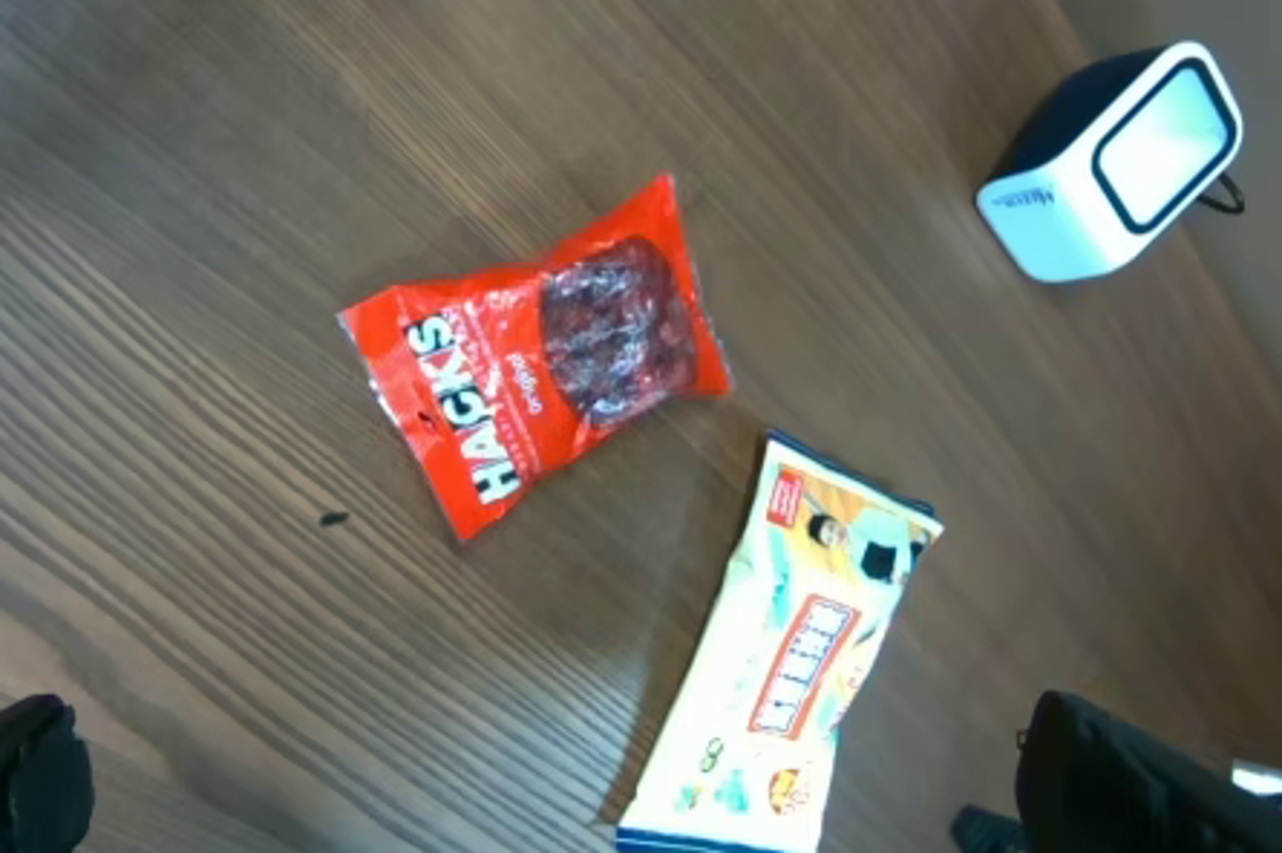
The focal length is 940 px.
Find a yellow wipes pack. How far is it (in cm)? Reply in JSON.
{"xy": [730, 802], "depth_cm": 50.8}
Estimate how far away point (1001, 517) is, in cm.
60.4
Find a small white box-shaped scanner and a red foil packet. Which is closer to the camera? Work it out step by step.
Small white box-shaped scanner: at (1124, 142), depth ≈ 51.8 cm
Red foil packet: at (525, 355), depth ≈ 40.9 cm
Depths: 40.9 < 51.8
Answer: red foil packet
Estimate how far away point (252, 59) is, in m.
0.379
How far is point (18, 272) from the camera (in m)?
0.350
